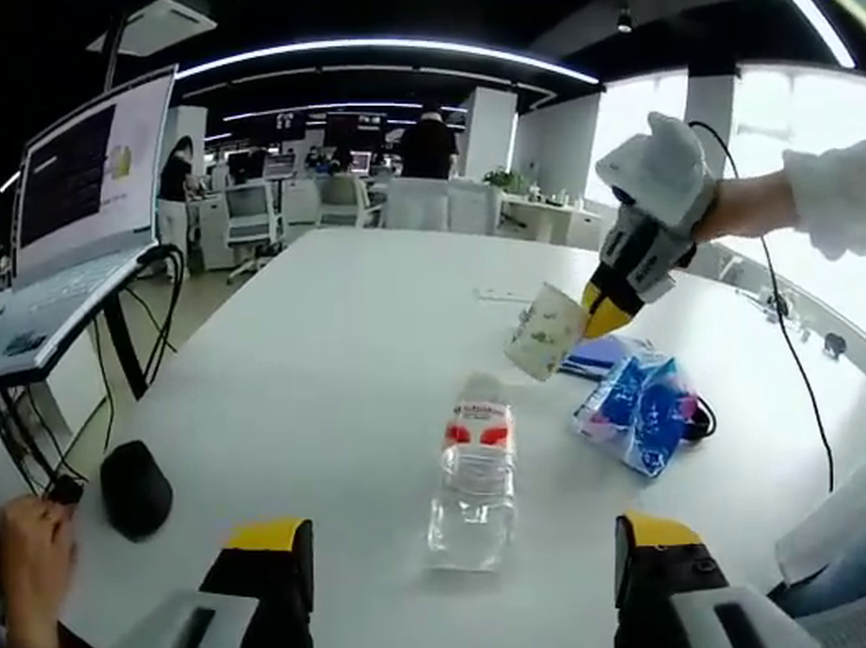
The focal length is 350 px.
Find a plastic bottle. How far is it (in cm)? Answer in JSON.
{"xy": [474, 505], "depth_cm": 19.5}
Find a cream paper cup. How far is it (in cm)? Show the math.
Position in the image: (550, 327)
Edges: (522, 368), (570, 299)
Apparent size = √((570 − 522)² + (368 − 299)²) = 84 px
Physical size ≈ 8.0 cm
Distance = focal length × physical size / apparent size = 350 × 8.0 / 84 = 33.3 cm
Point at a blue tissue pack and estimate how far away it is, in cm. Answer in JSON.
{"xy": [621, 417], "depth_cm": 31.6}
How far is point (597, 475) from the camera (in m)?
0.280
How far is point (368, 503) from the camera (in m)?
0.233
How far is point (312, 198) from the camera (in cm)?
278.9
